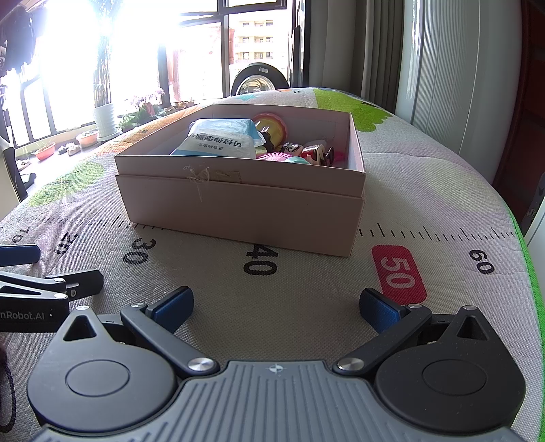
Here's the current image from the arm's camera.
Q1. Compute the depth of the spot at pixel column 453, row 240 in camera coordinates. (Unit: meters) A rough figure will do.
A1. 0.2m.

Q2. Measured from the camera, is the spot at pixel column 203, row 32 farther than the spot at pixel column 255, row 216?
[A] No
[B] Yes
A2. [B] Yes

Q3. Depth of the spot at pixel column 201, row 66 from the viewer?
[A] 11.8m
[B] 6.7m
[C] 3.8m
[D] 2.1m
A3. [D] 2.1m

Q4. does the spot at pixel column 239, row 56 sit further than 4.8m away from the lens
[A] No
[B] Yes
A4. [A] No

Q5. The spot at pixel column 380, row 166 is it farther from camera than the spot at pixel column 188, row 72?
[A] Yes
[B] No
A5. [B] No

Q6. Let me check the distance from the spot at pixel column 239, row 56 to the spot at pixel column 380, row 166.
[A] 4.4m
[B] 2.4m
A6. [B] 2.4m

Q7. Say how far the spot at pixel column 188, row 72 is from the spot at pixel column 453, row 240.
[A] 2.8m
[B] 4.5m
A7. [A] 2.8m

